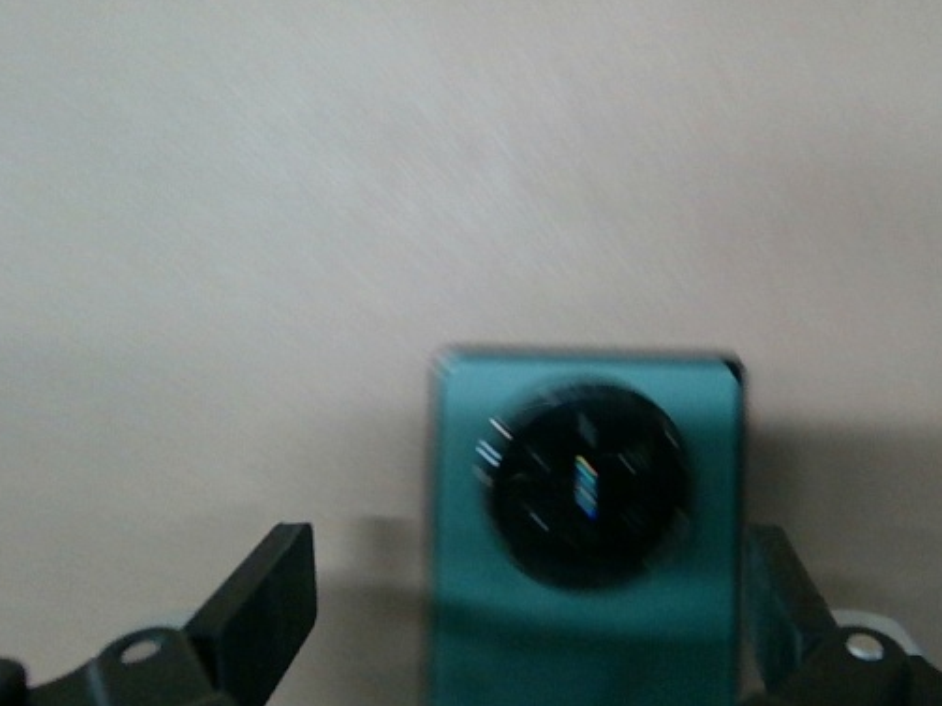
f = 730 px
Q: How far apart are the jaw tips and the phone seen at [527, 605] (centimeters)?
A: 1.6cm
